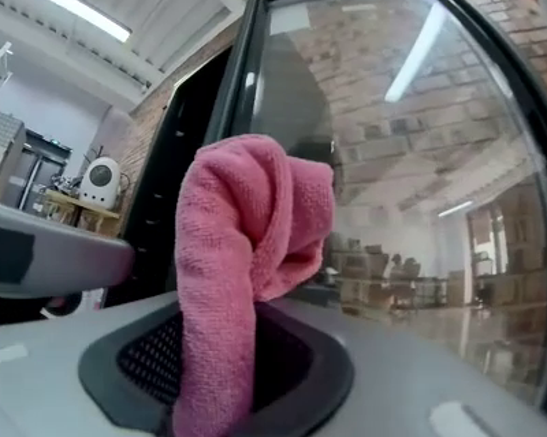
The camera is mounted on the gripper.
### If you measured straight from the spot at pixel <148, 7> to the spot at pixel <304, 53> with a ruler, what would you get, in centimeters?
265.1 centimeters

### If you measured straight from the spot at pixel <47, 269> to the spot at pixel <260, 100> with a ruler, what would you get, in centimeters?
24.3 centimeters

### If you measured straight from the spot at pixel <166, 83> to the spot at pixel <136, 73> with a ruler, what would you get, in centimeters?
102.4 centimeters

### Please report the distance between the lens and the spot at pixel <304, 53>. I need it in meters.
0.240 meters

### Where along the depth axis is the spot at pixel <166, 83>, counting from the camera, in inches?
70.8 inches

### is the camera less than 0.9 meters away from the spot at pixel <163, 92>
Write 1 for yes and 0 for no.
0

